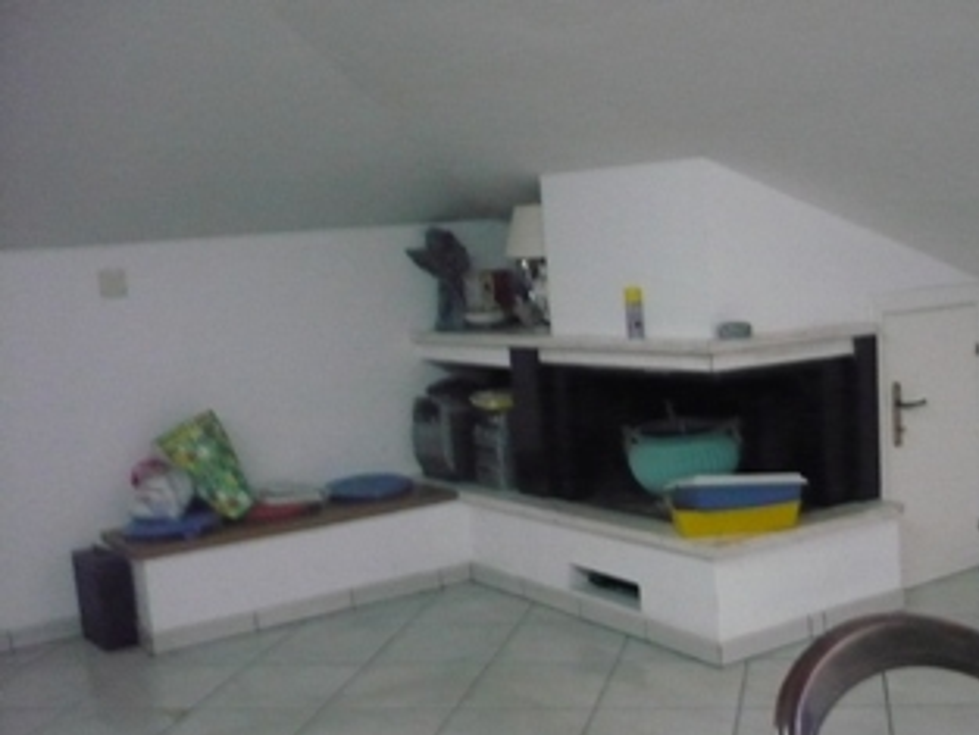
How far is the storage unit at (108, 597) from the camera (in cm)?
478.3
